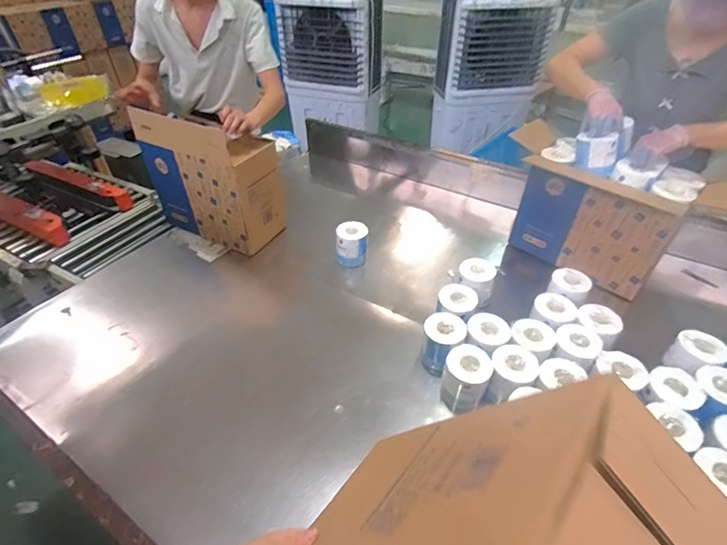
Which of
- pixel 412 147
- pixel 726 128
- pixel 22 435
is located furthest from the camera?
pixel 412 147

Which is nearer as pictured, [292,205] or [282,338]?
[282,338]

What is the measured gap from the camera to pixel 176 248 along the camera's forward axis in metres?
1.361

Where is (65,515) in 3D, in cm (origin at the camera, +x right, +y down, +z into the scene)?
(-113.7, 93.1, 152.6)

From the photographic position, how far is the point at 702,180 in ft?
3.468

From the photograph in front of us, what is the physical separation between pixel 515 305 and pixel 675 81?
0.791m

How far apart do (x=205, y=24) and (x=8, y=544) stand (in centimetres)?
199.0

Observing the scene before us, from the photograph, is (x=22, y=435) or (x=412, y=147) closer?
(x=22, y=435)

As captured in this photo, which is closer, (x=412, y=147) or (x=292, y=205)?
(x=412, y=147)

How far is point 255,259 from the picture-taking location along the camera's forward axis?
1377 millimetres

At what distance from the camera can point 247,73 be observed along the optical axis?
1.453 m

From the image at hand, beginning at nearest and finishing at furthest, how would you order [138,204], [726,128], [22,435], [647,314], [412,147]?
1. [22,435]
2. [726,128]
3. [647,314]
4. [412,147]
5. [138,204]

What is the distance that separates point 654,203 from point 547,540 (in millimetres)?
1071

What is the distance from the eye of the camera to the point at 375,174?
6.994ft

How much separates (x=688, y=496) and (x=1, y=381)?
59.47 inches

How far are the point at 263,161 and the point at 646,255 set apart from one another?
113.4 cm

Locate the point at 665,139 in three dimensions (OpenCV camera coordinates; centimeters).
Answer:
(77.5, -34.2, 102.5)

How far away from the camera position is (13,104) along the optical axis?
1.561 metres

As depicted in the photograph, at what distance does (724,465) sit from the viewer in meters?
0.710

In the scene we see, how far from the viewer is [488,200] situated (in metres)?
1.605

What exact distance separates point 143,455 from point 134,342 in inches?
16.48

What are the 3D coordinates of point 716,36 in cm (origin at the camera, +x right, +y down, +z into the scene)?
(87.4, -58.5, 98.8)

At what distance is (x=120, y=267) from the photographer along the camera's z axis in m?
1.305
